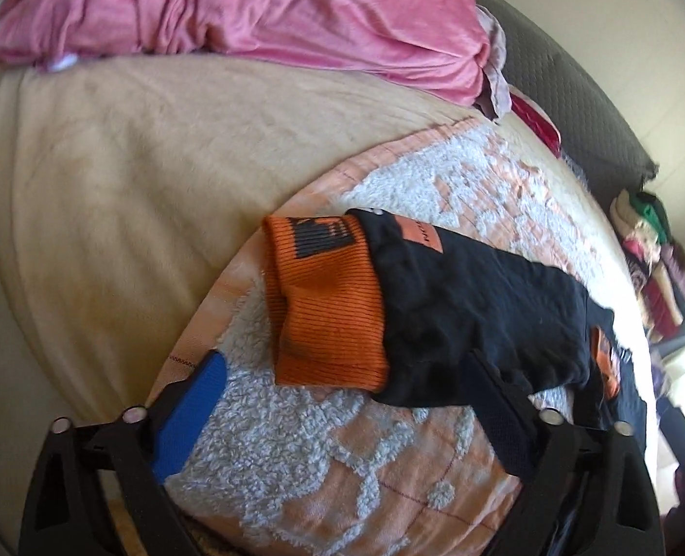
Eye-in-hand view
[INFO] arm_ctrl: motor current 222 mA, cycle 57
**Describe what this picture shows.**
A wrist-camera view of a bed with a beige sheet, where a black piece of clothing with an orange ribbed end lies on a worn peach and white fluffy cloth, with pink fabric behind it and a pile of clothes off to the side.

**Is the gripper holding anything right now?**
No, its jaws are open and it does not appear to be gripping anything.

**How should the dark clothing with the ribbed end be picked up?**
Pinch a fold of the fabric gently and lift slowly, so the cloth underneath isn't pulled up with it.

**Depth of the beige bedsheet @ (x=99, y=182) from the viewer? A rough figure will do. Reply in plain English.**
Roughly 0.11 metres from the viewpoint.

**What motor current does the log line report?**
The log line reports a motor current of 222 mA.

